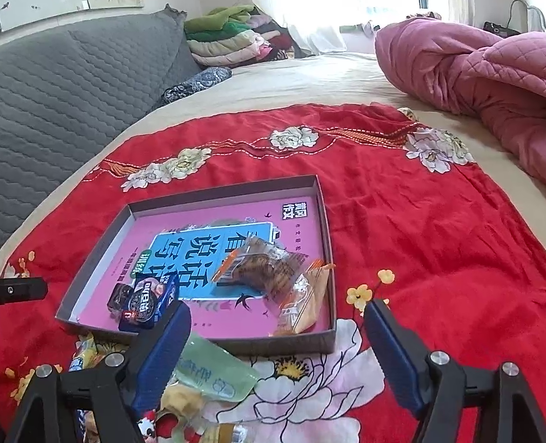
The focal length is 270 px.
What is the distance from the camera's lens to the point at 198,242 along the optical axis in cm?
32.8

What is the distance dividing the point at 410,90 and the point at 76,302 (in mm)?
858

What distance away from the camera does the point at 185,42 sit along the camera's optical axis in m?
1.497

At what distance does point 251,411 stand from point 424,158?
423 millimetres

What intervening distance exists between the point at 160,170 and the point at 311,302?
1.475ft

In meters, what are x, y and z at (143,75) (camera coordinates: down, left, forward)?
(-0.729, 0.643, 1.096)

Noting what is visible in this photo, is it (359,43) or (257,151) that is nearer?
(257,151)

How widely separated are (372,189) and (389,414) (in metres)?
0.270

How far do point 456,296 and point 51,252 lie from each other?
0.578 metres

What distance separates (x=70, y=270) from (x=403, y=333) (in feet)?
1.447

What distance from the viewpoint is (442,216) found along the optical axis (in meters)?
0.282

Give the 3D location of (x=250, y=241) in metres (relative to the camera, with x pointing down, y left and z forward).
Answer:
(0.020, 0.023, 0.272)

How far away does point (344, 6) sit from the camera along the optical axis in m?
2.023

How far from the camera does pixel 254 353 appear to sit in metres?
0.198

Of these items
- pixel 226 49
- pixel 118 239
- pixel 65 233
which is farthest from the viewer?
pixel 226 49

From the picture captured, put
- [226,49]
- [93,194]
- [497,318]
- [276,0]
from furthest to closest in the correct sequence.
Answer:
[276,0] → [226,49] → [93,194] → [497,318]

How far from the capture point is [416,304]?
20.5 cm

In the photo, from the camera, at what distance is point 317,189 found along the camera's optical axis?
1.128 feet

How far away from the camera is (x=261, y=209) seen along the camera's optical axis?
14.18 inches

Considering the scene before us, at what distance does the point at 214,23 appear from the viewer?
1.467 metres

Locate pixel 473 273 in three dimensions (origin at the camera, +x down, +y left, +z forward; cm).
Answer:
(5.2, -20.6, 22.0)

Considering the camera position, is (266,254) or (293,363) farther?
(266,254)

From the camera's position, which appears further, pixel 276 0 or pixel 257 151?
pixel 276 0
